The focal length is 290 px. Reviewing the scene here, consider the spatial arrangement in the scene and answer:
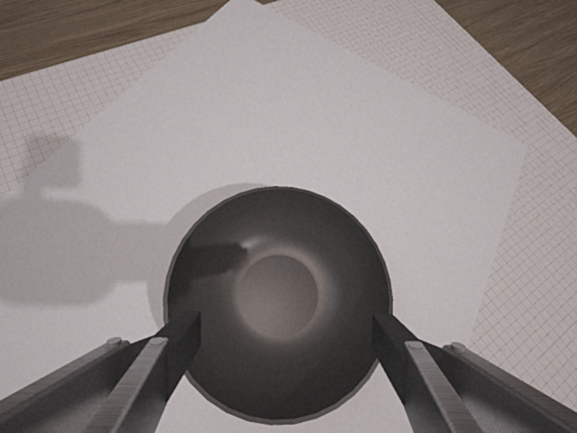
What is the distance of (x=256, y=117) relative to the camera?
1.038 ft

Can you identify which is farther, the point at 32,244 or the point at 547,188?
the point at 547,188

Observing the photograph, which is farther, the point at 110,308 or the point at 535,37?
the point at 535,37

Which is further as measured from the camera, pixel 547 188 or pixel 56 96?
pixel 547 188

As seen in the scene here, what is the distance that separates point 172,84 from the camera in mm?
319

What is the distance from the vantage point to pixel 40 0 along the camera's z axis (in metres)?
1.280

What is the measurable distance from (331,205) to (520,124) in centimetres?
30.1

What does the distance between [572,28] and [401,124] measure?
225.8cm

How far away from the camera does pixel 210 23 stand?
1.181 feet

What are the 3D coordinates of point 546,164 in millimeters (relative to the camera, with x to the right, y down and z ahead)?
(308, -62, 341)

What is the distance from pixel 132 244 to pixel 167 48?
0.239 m

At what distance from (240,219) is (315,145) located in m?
0.126

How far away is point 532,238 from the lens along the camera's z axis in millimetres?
302

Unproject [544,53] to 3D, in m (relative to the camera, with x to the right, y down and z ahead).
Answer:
(1.391, -0.886, 1.557)

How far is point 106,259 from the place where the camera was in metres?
0.246

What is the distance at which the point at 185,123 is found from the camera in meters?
0.303

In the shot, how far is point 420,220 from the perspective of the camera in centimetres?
29.4
